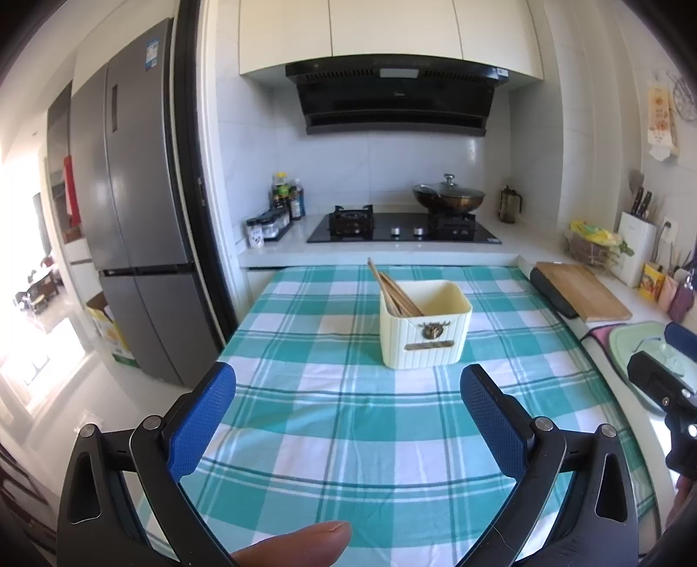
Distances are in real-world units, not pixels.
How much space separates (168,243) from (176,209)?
15.3 cm

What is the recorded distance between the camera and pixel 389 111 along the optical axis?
1.010 metres

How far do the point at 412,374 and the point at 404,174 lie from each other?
110.3cm

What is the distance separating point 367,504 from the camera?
274mm

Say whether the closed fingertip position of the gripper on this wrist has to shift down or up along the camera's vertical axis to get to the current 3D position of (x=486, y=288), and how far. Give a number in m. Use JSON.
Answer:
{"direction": "up", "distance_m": 0.037}

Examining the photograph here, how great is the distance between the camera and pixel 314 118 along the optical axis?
1.085 metres

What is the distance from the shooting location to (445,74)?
0.776 m

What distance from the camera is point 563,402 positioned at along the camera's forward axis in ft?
1.163

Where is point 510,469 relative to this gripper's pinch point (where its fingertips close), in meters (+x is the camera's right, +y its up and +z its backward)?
(0.054, -0.025, 0.069)

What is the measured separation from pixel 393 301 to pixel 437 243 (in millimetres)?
498

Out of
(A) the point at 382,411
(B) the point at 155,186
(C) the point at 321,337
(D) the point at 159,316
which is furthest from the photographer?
(D) the point at 159,316

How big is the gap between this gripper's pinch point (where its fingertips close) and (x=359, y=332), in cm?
48.6

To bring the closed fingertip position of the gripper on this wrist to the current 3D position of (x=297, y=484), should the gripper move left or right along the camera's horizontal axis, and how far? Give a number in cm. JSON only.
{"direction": "left", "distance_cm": 6.9}

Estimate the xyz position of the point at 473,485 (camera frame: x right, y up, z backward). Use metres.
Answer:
(0.181, -0.278, -0.274)

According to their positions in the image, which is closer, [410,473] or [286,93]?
[410,473]

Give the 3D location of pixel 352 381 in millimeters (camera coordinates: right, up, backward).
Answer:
(12, -174, -482)

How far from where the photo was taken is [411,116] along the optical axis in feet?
3.409

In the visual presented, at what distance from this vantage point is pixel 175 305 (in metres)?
1.022

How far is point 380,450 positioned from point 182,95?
1.074 m

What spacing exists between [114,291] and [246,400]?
125.6 centimetres

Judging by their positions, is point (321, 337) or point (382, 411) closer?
point (382, 411)

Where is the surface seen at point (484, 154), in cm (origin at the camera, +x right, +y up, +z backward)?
(72.6, 70.5, -115.6)

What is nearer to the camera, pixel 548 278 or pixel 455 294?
pixel 455 294

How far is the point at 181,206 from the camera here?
31.38 inches

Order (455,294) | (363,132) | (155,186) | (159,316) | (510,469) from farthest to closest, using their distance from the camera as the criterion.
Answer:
(363,132)
(159,316)
(155,186)
(455,294)
(510,469)

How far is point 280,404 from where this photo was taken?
1.440ft

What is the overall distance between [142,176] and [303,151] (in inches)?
31.99
